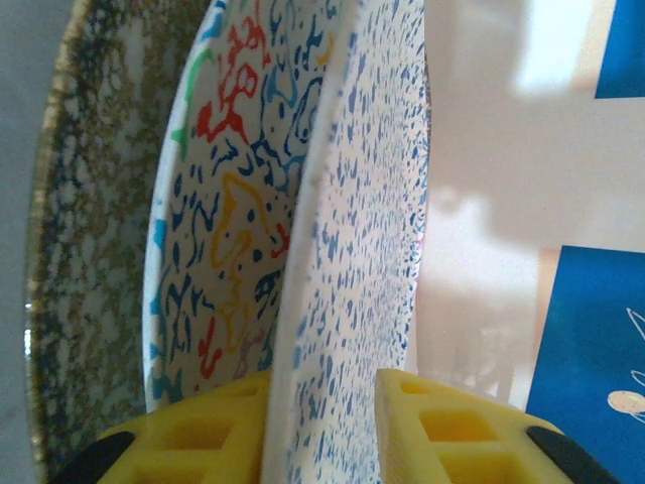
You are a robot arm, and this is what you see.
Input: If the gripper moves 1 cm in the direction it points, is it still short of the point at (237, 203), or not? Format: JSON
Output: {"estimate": true}
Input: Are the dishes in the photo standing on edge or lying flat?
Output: standing on edge
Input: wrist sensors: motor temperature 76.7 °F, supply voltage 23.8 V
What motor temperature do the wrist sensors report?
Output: 76.7 °F
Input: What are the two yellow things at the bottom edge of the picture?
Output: gripper fingers
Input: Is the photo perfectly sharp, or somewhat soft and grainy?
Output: somewhat soft and grainy
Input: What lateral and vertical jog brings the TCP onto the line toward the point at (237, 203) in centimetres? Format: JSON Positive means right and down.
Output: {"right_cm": -2.3, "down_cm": -3.8}
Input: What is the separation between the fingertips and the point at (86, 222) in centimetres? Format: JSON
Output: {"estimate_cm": 6.3}
